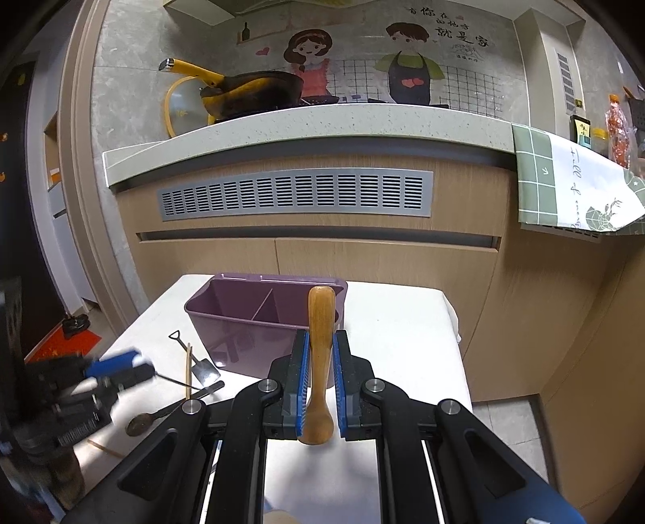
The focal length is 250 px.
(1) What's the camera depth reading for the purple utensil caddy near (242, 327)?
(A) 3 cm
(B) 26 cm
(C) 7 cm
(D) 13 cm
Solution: (B) 26 cm
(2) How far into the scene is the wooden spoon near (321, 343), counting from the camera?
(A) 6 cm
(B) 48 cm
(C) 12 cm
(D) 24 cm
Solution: (C) 12 cm
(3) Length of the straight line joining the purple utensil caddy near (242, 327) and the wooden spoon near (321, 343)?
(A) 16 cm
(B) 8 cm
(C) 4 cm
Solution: (A) 16 cm
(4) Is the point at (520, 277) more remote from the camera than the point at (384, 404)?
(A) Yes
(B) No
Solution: (A) Yes
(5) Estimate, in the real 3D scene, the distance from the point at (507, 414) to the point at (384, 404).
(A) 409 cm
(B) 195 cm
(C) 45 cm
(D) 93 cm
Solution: (D) 93 cm
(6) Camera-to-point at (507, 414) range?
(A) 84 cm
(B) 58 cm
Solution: (B) 58 cm
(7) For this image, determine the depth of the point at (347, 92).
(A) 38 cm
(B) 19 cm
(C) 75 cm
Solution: (C) 75 cm
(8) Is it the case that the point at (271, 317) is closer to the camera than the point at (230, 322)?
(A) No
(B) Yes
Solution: (A) No
